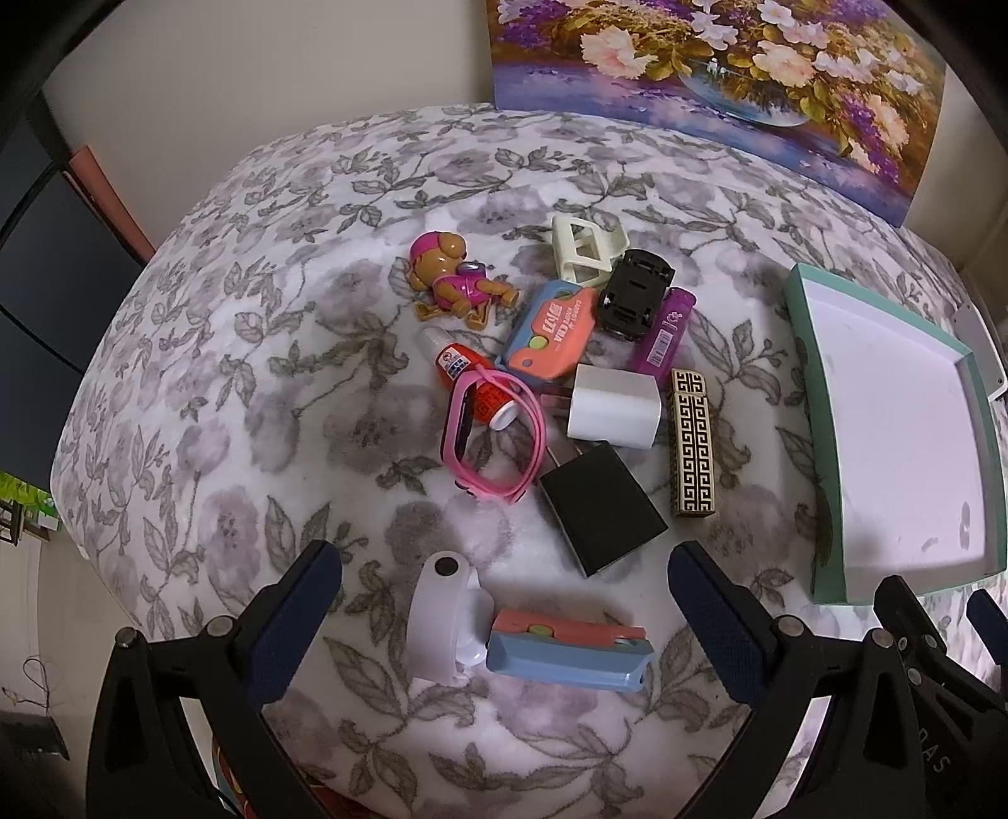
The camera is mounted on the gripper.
> Supposing the image were spun a quarter turn twice, would the white charger cube at [614, 405] lie to the right or left of the pink wristband? Answer in JSON.
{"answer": "left"}
> To nest the toy dog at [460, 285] onto the black toy car, which horizontal direction must the toy dog move as the camera sees it: right or left? Answer in JSON.
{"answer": "right"}
> Sweeping your eyes across the image from right to left, which do you reach first, the black toy car or the pink wristband? Answer in JSON.
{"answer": "the black toy car"}
> Setting something down next to the white charger cube at [614, 405] but not between the white charger cube at [614, 405] and the toy dog, which side of the white charger cube at [614, 405] should it go, left or right? Answer in JSON.
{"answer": "right"}
